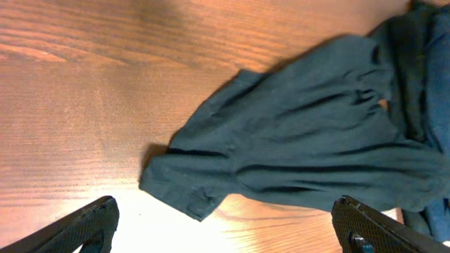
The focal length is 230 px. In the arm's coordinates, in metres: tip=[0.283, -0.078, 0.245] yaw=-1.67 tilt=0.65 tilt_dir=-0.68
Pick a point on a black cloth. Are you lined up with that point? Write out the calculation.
Black cloth: pixel (291, 140)
Spot straight below the gripper: (159, 162)
Error right in the picture ≈ 0.233 m
Error up in the picture ≈ 0.033 m
Picture right, in the arm's axes = (cos(yaw), sin(yaw)) = (cos(-1.67), sin(-1.67)) = (-0.099, -0.995)
Picture up, in the arm's axes = (-sin(yaw), cos(yaw)) = (0.995, -0.099)
Move = error right × picture right + error up × picture up = 0.233 × (-0.099, -0.995) + 0.033 × (0.995, -0.099) = (0.010, -0.235) m
New position = tip + move = (0.283, -0.078) + (0.010, -0.235) = (0.293, -0.313) m
Length of the move = √(0.010² + (-0.235)²) = 0.235 m
Lined up (within 0.02 m)? 0.235 ≥ 0.02, so no
